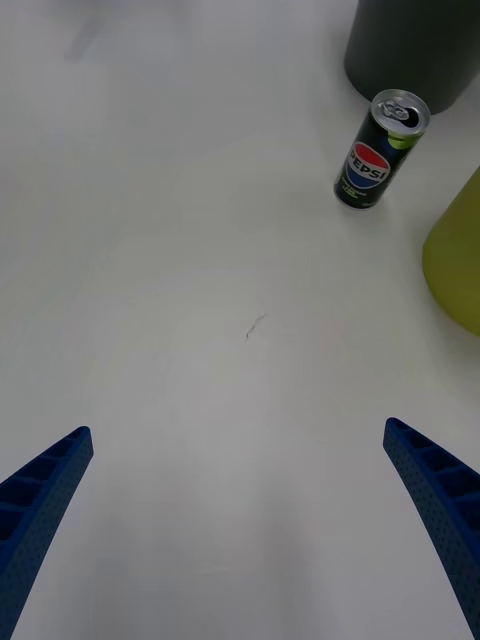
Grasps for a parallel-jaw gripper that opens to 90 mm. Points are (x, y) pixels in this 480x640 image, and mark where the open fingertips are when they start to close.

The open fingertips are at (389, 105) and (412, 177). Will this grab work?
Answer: Yes

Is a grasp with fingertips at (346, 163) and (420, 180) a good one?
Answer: No

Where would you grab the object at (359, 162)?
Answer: [[349, 118], [418, 160]]

